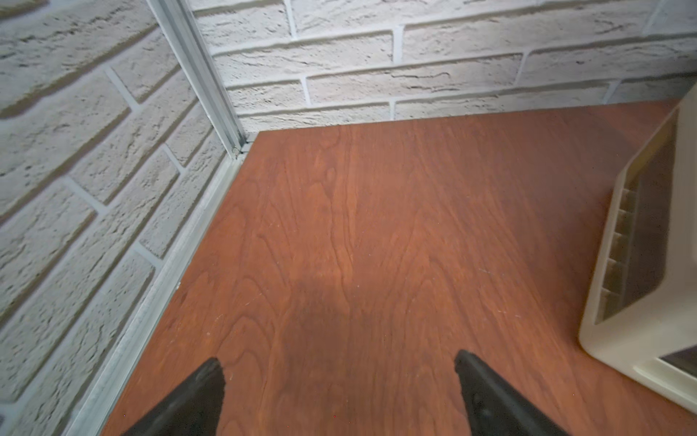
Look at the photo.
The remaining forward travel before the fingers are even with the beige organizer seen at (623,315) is 0.05 metres.
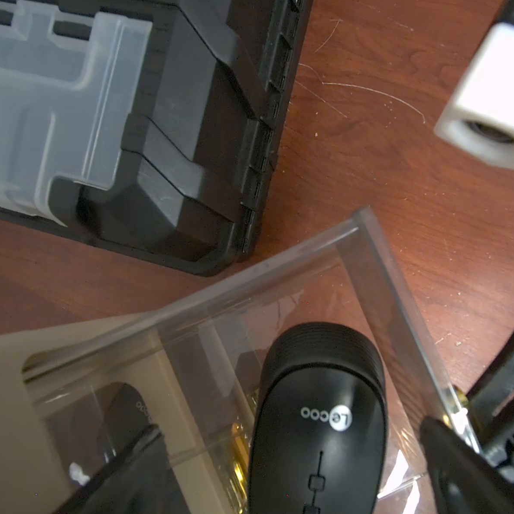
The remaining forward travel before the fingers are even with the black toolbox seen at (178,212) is 0.09 metres.
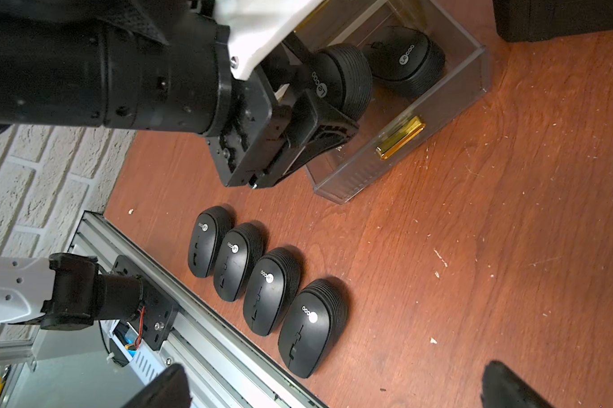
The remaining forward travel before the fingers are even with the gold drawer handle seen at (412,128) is 0.22 metres.
